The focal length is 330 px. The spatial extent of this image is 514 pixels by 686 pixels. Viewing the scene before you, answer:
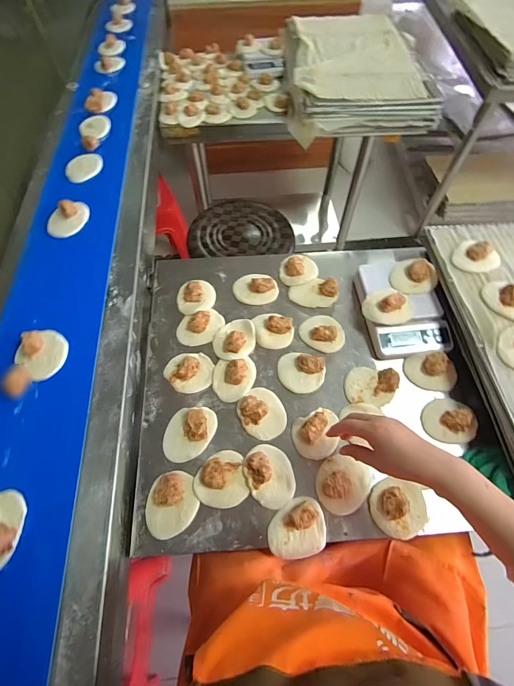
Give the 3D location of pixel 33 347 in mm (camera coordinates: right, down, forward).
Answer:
(-403, 8, 601)

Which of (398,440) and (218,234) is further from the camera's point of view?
(218,234)

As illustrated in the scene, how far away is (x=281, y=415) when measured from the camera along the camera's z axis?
62.0 centimetres

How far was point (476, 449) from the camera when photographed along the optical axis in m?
0.595

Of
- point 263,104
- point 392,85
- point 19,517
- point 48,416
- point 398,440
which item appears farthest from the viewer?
point 263,104

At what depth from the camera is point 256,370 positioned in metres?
0.665

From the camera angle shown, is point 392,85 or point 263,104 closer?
point 392,85

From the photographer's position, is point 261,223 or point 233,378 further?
point 261,223

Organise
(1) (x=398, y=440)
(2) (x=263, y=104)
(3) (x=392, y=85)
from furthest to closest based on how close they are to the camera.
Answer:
(2) (x=263, y=104) → (3) (x=392, y=85) → (1) (x=398, y=440)

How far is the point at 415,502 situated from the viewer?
549mm

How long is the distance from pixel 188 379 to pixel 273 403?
0.170 meters

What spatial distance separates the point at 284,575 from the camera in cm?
52.0

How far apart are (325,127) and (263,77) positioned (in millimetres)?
381

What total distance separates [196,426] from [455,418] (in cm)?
46.3

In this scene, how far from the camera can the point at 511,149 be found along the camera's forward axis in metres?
1.968

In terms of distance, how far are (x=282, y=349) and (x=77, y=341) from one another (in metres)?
0.398

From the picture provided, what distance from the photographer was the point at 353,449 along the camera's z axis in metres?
0.464

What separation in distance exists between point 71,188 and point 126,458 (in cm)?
69.5

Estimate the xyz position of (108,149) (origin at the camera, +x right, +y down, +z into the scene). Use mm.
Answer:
(-407, -533, 920)

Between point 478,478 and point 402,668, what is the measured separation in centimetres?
20.9

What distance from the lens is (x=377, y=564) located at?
0.543 m

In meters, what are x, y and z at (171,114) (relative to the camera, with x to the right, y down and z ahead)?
(-0.269, -0.721, 1.057)

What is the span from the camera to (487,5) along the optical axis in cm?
134.2
